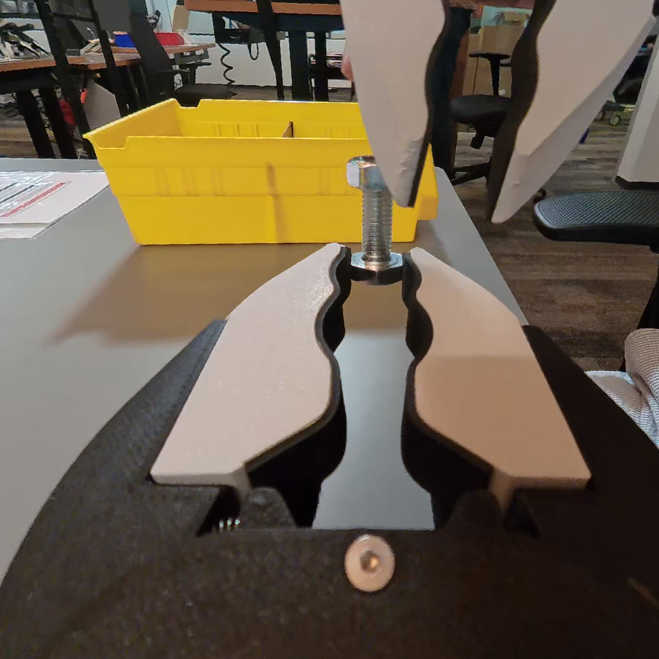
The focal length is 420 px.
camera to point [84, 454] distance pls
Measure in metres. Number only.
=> 0.075
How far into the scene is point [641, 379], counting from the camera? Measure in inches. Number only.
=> 13.0
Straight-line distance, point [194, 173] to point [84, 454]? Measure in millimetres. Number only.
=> 327
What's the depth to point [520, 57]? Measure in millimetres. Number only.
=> 88
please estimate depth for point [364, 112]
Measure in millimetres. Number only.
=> 98
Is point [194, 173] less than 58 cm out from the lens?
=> Yes
